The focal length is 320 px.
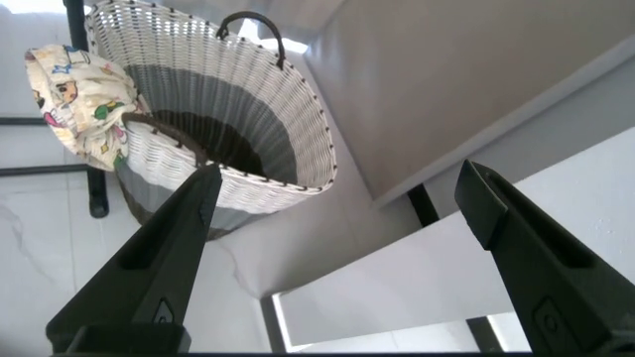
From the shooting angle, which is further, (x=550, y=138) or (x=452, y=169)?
(x=452, y=169)

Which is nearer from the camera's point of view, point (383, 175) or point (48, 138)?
point (48, 138)

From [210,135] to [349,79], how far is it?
2.203 feet

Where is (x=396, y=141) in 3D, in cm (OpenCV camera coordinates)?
(30.6, -13.5, 118.6)

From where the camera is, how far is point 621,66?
72.9 cm

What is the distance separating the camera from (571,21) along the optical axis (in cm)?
77.8

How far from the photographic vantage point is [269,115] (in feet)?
2.640

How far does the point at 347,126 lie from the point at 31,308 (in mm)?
1124

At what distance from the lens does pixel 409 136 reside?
45.08 inches

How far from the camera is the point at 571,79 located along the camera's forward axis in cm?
78.4

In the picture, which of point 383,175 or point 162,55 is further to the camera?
point 383,175

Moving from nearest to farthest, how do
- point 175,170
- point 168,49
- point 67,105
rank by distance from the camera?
point 67,105 < point 175,170 < point 168,49

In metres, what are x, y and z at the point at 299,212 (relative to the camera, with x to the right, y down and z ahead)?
(-0.048, 0.117, 1.077)

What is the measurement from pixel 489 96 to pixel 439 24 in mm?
299

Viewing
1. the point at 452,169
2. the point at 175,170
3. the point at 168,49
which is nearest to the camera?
the point at 175,170

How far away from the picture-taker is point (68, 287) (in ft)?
2.333

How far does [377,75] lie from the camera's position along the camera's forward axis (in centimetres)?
122.5

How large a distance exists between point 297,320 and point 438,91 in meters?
0.823

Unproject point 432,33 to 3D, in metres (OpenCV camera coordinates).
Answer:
(0.393, -0.478, 1.054)

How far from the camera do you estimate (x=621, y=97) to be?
0.730 m

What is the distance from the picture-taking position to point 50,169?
2.570ft

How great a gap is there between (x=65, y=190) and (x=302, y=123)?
1.987 ft

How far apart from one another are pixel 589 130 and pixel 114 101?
3.348 feet
